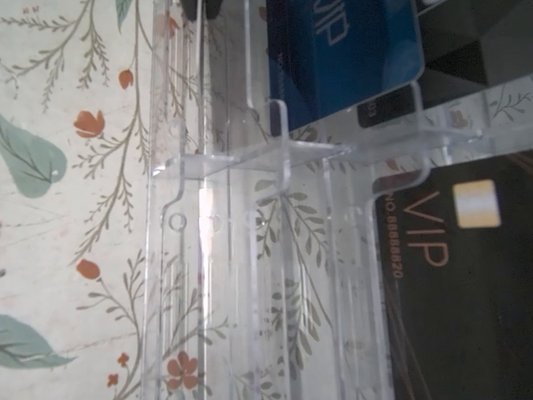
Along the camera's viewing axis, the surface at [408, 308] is 9.7 cm out.
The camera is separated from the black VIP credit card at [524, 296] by 8.3 cm.
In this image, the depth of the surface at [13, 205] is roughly 9.6 cm.
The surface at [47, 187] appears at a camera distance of 10.2 cm.
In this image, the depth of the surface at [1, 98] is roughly 9.6 cm.
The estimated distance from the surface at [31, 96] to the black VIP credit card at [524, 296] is 15.8 cm.
